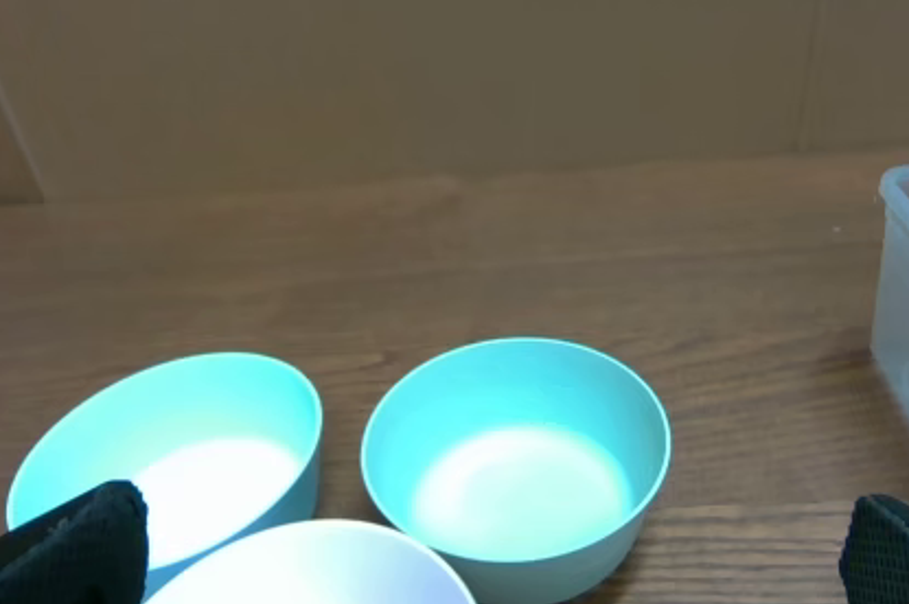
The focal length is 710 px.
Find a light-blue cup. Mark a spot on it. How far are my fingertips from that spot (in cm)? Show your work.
Where the fingertips would meet: at (495, 518), depth ≈ 9.5 cm
Light-blue cup: at (515, 438), depth ≈ 33.2 cm
Forward = object depth - fingertip depth = 33.2 - 9.5 = 23.7 cm
Right of the fingertips ≈ 0.7 cm
Down from the fingertips ≈ 4.6 cm
Total distance = sqrt(forward^2 + right^2 + down^2) = sqrt(23.7^2 + 0.7^2 + 4.6^2) = 24.2 cm
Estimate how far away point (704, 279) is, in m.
0.447
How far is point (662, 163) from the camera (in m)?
0.608
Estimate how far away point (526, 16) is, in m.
0.547
